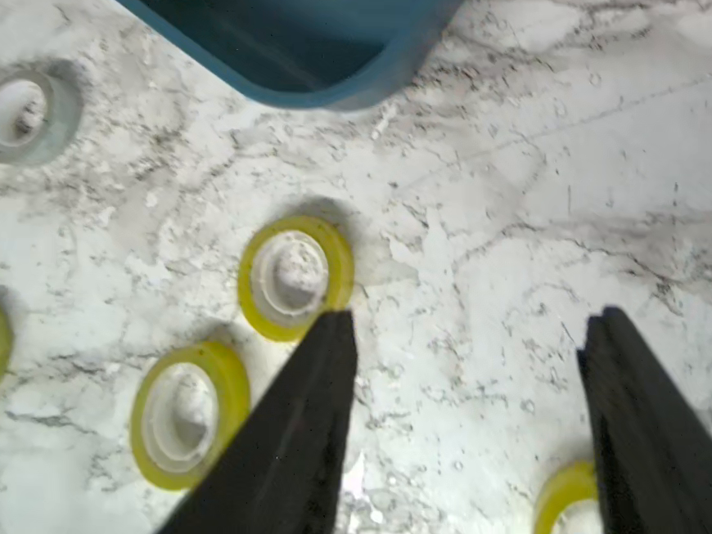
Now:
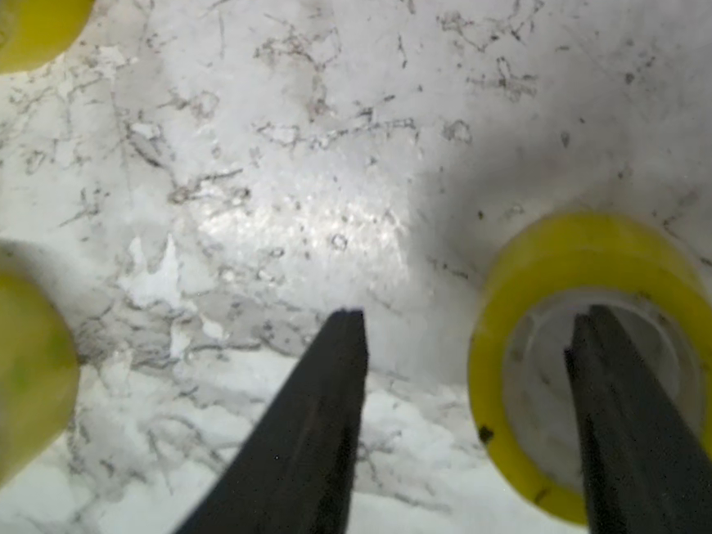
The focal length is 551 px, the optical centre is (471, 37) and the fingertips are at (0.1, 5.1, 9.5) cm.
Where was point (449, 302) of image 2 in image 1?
[516, 512]
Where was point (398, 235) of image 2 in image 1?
[491, 465]
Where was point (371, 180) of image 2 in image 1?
[480, 428]
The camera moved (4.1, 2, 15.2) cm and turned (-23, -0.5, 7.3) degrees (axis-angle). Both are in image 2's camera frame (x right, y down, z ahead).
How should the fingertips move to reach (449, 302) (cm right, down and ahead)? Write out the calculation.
Match in image 1: (516, 512)
Lens distortion: small
Corrected for the turn = (516, 512) rotated by (23, 0.5, -7.3) degrees = (547, 207)
Disparity in x = 547 - 449 = 98 px
Pixels from centre = 547 - 471 = 76 px
Depth = (focal length * move right - pixels from centre * move ahead) / disparity = (551 * 4.1 - 76 * 15.2) / 98 = (2259.1 - 1155.2) / 98 = 1103.9 / 98 = 11.3 cm
Right of the camera ≈ -0.4 cm
Down from the camera ≈ 5.0 cm
Offset = (right, down, depth) - fingertips = (-0.4, 5.0, 11.3) - (0.1, 5.1, 9.5) = (-0.5, -0.1, 1.8) cm
If I closed now, would that point be between the fingertips? no
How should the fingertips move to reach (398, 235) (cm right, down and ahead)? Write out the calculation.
Match in image 1: (491, 465)
Lens distortion: small
Corrected for the turn = (491, 465) rotated by (23, 0.5, -7.3) degrees = (524, 179)
Disparity in x = 524 - 398 = 126 px
Pixels from centre = 524 - 471 = 53 px
Depth = (focal length * move right - pixels from centre * move ahead) / disparity = (551 * 4.1 - 53 * 15.2) / 126 = (2259.1 - 805.6) / 126 = 1453.5 / 126 = 11.5 cm
Right of the camera ≈ -1.5 cm
Down from the camera ≈ 3.8 cm
Offset = (right, down, depth) - fingertips = (-1.5, 3.8, 11.5) - (0.1, 5.1, 9.5) = (-1.6, -1.3, 2.0) cm
If I closed now, would that point be between the fingertips? no
